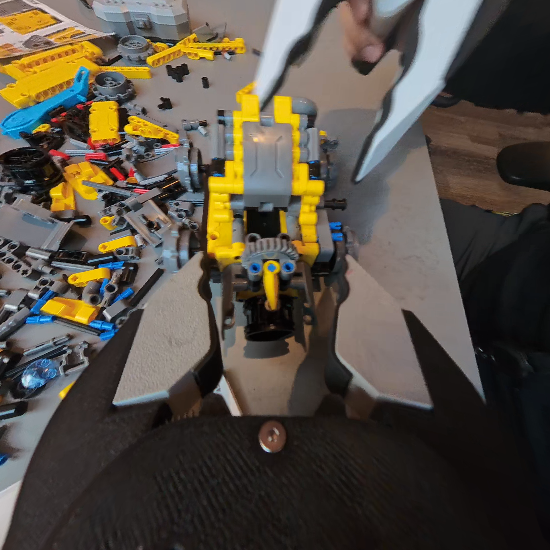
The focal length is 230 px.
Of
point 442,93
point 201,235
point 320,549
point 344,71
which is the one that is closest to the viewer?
point 320,549

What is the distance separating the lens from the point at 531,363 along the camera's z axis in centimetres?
19.1

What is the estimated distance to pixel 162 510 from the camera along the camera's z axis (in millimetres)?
40

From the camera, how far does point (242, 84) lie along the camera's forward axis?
28.0 cm

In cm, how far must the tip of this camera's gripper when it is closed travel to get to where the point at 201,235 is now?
4.9

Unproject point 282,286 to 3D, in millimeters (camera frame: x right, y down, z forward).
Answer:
(4, 6, 123)

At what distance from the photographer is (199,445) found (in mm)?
48

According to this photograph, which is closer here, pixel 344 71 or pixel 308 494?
pixel 308 494

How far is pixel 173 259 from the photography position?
14.5cm

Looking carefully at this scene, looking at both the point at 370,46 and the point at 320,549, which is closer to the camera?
the point at 320,549

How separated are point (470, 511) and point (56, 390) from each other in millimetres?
192

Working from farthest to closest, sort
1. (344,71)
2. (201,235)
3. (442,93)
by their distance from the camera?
(442,93), (344,71), (201,235)

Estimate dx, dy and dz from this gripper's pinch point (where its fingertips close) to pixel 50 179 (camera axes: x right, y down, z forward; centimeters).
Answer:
(-17.8, -6.1, 3.1)

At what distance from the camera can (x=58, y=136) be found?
21.3cm

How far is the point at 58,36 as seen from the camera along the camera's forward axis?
278mm

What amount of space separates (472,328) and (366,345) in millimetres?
271

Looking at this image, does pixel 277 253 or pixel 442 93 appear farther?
pixel 442 93

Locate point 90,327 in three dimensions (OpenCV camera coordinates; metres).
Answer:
(-0.119, 0.034, 0.149)

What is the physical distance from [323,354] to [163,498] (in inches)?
5.13

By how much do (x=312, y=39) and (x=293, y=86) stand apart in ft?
0.596

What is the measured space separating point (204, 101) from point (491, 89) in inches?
12.21

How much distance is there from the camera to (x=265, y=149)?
0.109m

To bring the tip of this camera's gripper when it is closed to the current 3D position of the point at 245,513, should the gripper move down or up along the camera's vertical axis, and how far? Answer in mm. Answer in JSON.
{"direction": "down", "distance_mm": 56}

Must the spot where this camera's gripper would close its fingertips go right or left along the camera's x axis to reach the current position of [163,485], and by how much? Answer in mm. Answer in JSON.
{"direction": "left", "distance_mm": 20}

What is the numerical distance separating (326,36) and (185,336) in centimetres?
48.0

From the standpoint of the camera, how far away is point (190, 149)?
180 mm

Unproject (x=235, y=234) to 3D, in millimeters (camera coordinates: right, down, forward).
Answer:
(-22, -22, 126)
